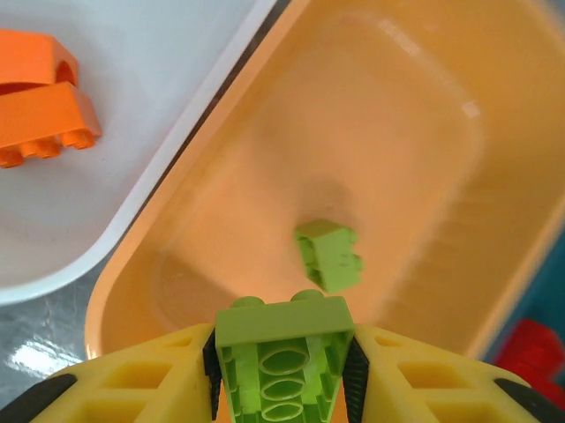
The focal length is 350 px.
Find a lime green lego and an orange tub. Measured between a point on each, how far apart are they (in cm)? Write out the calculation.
Lime green lego: pixel (281, 350), depth ≈ 8.0 cm
Orange tub: pixel (403, 121), depth ≈ 21.1 cm
Gap across the image ≈ 11.6 cm
Depth gap = 21.1 − 8.0 = 13.1 cm
Total distance = √(gap across the image² + depth gap²) = √(11.6² + 13.1²) = 17.5 cm
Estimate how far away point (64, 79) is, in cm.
15.5
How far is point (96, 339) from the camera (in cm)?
12.2
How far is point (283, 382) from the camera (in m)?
0.091
